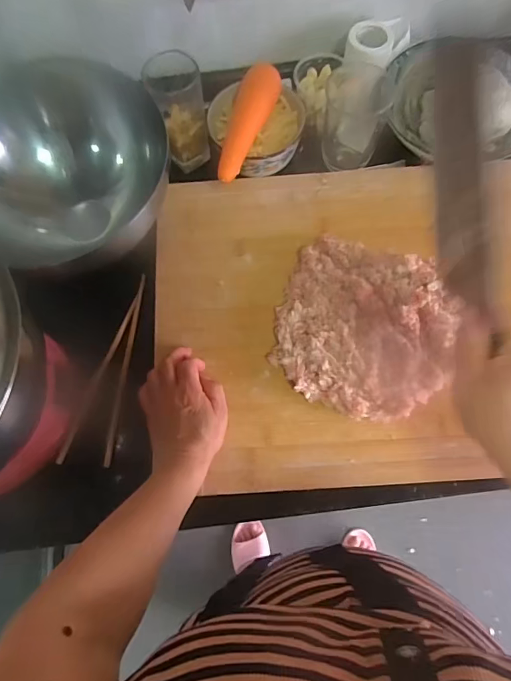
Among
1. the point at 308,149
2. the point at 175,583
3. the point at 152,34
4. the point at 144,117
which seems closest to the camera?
the point at 144,117

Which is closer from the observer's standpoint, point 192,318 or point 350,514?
point 192,318

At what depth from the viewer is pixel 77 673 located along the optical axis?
268mm

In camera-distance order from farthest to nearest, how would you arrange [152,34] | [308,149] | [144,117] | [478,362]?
[308,149]
[152,34]
[144,117]
[478,362]

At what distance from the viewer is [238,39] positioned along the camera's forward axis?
577 mm

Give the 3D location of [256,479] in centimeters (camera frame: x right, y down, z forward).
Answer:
(0.1, 14.7, 46.7)

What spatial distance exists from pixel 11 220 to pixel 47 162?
84 millimetres

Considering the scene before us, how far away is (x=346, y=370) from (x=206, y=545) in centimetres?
80.6

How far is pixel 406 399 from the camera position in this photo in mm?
481

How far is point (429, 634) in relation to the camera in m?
0.249

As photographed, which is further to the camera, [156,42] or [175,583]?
[175,583]

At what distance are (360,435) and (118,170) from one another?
43.6cm

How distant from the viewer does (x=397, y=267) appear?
1.640 ft

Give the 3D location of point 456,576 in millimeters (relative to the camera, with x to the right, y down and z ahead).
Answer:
(517, 605, 1133)

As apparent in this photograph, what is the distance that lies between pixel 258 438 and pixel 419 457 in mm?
175

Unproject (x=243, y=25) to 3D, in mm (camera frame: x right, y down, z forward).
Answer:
(-16, -405, 569)

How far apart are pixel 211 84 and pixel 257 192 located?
168 mm

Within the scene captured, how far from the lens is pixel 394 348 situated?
481 millimetres

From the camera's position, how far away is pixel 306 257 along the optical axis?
20.76 inches

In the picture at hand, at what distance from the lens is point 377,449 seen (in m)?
0.480

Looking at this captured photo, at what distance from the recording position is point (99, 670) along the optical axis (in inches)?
11.26

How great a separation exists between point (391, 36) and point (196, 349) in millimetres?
454

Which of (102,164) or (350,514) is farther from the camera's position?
(350,514)
